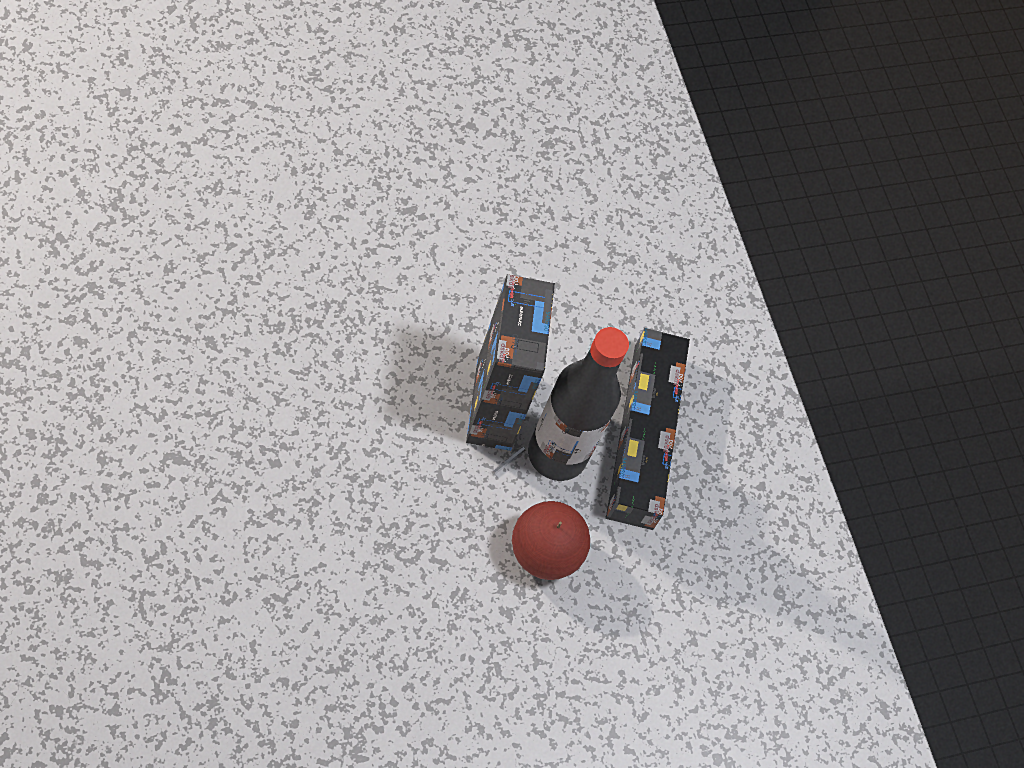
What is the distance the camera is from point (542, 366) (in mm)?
1490

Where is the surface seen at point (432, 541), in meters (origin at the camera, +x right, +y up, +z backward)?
(-0.074, -0.147, -1.585)

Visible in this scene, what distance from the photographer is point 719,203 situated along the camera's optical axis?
1814 mm

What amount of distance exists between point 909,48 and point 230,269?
5.902ft

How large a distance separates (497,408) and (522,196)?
30.5 centimetres

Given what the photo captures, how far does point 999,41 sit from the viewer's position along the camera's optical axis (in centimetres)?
313.0

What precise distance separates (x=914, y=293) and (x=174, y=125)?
1510 mm

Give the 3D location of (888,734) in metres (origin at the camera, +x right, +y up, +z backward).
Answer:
(0.351, -0.327, -1.579)

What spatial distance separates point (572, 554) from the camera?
154.1 cm

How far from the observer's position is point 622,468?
1.608 m

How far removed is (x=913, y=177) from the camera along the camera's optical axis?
295.4 cm

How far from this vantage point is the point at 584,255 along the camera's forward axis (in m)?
1.755

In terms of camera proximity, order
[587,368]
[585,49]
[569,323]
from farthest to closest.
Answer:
[585,49] → [569,323] → [587,368]

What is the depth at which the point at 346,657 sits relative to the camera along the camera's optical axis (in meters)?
1.521

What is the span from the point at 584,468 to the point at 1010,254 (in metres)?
1.529

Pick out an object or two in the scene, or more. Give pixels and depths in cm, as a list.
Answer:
- box (510, 362): 148.6 cm

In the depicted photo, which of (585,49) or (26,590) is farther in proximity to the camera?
(585,49)
